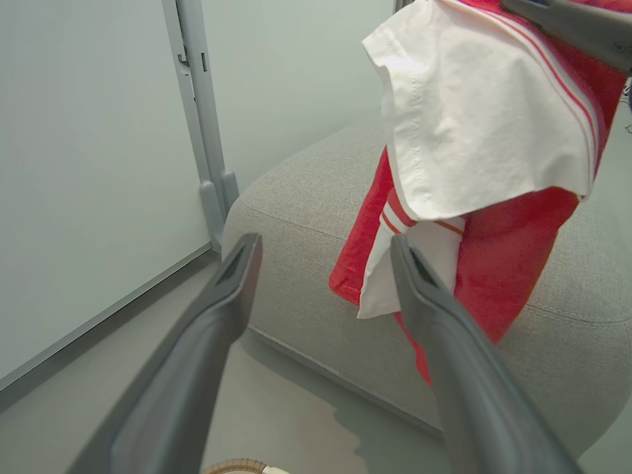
<question>Which is closest to the camera between the hanging garment at x=507, y=250 and point x=588, y=44?</question>
<answer>That's point x=588, y=44.</answer>
<question>Is point x=20, y=64 located more distant from the camera compared to point x=112, y=57? Yes or no?</question>
<answer>No</answer>
<question>Report the point-to-point distance between the hanging garment at x=507, y=250 and point x=223, y=291.</question>
<answer>Approximately 20.8 centimetres.</answer>
<question>distance from camera to point x=342, y=203?</question>
<answer>Approximately 43.6 centimetres.</answer>
<question>Tell me the distance from the viewpoint to point x=223, y=291.</question>
<answer>Close to 8.2 centimetres.</answer>
<question>Depth estimate for point x=287, y=347, please.</question>
<answer>Its depth is about 52.1 centimetres.</answer>
<question>How far is point x=276, y=370 from me, looking through this camera?</question>
<answer>Roughly 61.0 centimetres.</answer>
<question>Give me the direct distance from point x=588, y=44 to point x=342, y=203.</question>
<answer>30.2 centimetres or so.</answer>
